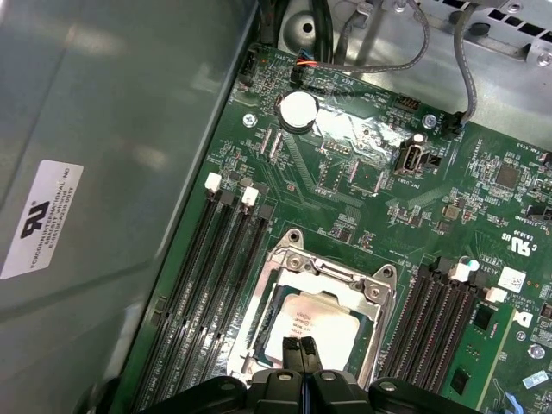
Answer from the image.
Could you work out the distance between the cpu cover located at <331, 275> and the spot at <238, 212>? about 6.1 centimetres
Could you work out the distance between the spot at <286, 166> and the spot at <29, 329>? about 13.5 centimetres
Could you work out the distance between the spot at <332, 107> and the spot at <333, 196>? about 5.0 centimetres
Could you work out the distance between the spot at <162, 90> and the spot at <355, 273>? about 13.0 centimetres
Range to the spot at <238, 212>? about 18.6 centimetres
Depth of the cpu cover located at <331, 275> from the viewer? about 18.5 centimetres
